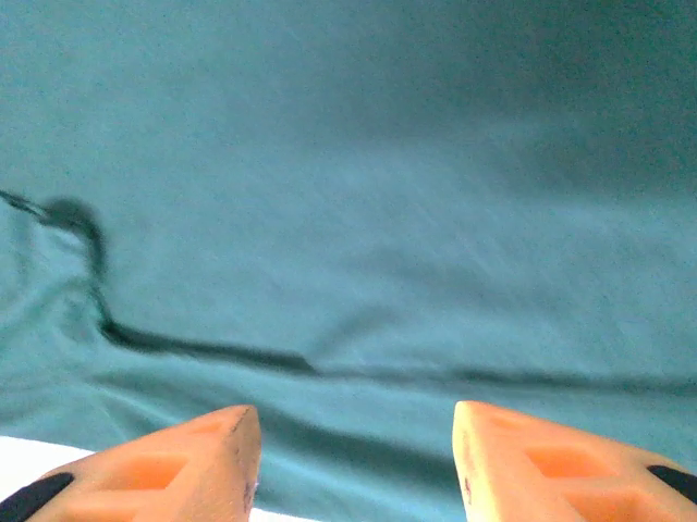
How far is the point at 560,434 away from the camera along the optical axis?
73 millimetres

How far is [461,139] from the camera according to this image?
14.5cm

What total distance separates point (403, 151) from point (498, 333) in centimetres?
7.7

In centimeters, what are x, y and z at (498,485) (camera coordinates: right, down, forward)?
(2.4, 3.6, 6.8)

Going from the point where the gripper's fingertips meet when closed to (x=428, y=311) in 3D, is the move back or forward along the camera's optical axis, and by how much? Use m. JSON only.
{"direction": "forward", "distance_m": 0.077}

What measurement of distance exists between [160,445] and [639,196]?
5.67 inches

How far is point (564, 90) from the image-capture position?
0.129m

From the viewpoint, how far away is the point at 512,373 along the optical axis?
6.45 inches

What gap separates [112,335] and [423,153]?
0.217 metres

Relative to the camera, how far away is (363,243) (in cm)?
17.2

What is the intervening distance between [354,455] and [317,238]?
0.110 m

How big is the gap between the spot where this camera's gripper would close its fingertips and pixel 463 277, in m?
0.083

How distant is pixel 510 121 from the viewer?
0.451ft

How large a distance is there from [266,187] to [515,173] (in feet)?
0.326

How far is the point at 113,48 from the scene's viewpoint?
0.621 ft

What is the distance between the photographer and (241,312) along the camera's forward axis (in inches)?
8.22

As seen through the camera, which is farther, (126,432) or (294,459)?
(126,432)

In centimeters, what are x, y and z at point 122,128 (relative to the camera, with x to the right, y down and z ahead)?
(-11.0, -6.3, 20.2)

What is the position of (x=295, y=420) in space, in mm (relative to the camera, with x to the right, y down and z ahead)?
(-29, 82, 217)

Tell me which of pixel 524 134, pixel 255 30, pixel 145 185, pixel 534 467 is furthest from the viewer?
pixel 145 185

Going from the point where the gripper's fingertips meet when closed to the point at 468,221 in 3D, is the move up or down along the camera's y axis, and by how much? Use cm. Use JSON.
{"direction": "up", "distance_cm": 5.0}

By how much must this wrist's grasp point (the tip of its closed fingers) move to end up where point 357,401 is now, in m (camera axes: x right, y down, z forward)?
(0.002, 0.030, 0.105)

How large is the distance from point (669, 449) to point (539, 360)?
0.053 metres

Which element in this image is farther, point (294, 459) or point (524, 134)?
point (294, 459)

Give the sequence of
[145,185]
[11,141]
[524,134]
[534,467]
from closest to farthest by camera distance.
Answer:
[534,467] → [524,134] → [145,185] → [11,141]

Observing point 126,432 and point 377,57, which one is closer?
point 377,57

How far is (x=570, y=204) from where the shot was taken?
0.453ft
